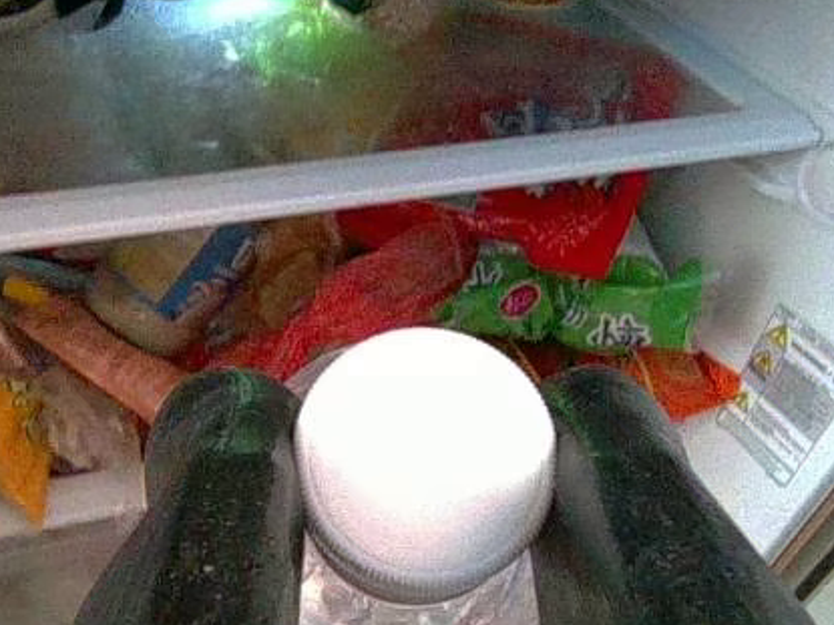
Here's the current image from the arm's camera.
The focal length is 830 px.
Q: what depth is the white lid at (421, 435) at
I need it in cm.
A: 9
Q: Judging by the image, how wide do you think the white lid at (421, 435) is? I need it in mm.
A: 27
